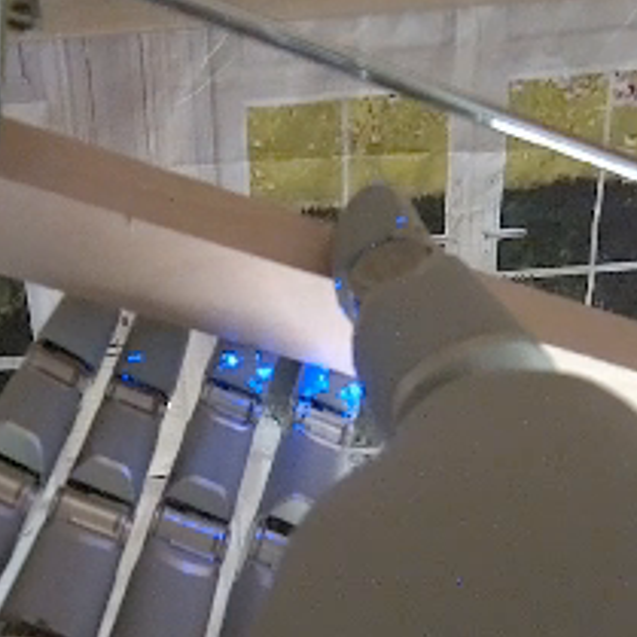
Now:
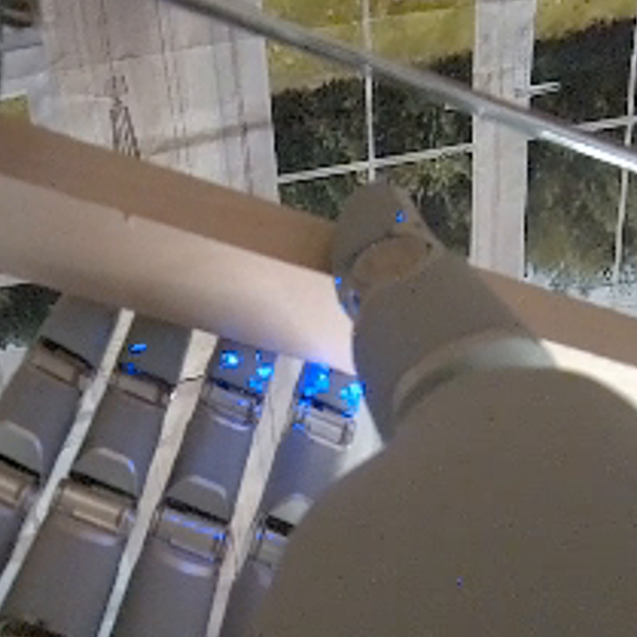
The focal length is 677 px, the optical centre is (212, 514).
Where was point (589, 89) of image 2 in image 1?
[553, 238]
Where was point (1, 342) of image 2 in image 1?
out of view
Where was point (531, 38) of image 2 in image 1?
[500, 187]
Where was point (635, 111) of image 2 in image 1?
[597, 261]
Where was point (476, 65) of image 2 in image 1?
[448, 206]
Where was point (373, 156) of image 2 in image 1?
hidden
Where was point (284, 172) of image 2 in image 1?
hidden
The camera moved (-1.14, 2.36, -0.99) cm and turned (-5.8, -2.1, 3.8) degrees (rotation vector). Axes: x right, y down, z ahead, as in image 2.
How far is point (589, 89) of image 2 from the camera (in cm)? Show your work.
Match in image 1: (553, 238)
Lens distortion: small, but non-square pixels can throw off triangulation
Depth ≈ 50.6 cm
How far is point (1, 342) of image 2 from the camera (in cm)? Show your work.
Match in image 1: out of view, so can't triangulate
Depth ≈ 62.7 cm
